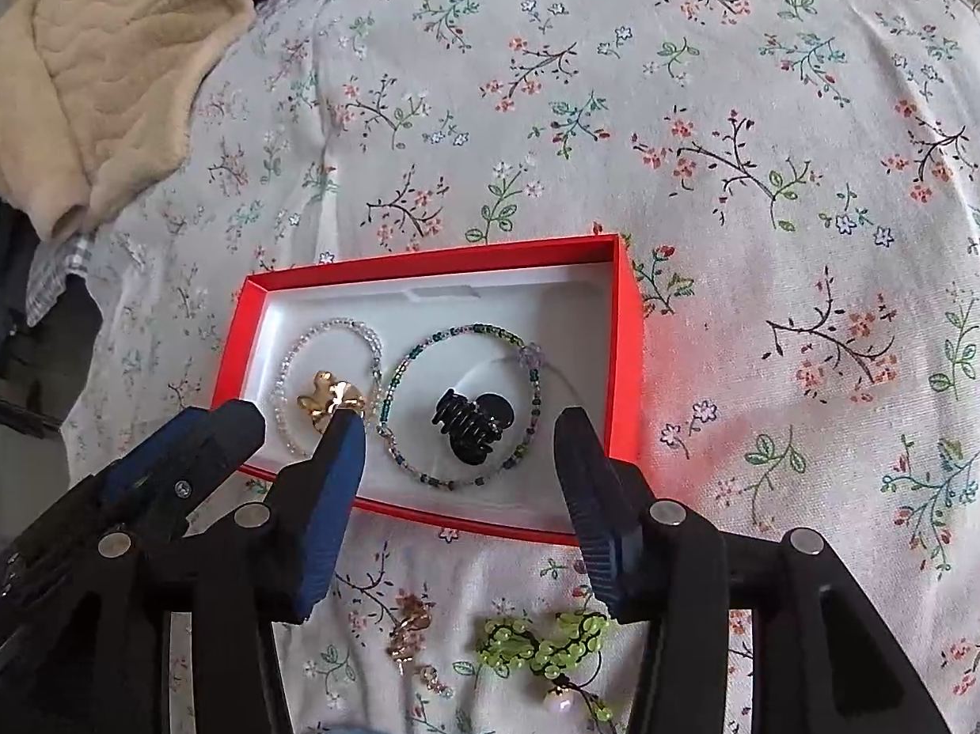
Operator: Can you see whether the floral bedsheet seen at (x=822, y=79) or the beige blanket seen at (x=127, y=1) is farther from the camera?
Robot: the beige blanket
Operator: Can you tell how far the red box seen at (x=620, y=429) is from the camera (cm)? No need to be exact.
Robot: about 13 cm
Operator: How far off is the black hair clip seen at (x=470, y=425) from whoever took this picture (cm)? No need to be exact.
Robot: about 15 cm
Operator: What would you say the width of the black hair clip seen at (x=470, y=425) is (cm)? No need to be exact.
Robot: about 2 cm
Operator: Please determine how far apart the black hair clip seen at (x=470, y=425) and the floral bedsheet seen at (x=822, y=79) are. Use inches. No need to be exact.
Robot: about 9 in
